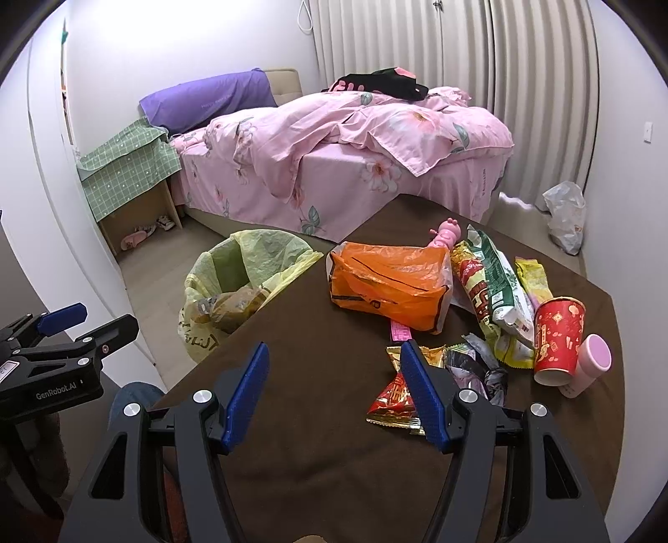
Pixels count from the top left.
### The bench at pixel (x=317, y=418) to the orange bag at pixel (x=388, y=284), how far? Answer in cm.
They're about 14.9 cm apart.

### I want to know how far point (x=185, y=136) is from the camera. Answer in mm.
Roughly 1274 mm.

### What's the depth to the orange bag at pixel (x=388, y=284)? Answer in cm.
Approximately 26.3 cm.

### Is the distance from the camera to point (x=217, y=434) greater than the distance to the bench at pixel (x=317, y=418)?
no

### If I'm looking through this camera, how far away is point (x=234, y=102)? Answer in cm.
The camera is 163.3 cm from point (x=234, y=102).

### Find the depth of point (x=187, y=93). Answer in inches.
Its depth is about 52.4 in.

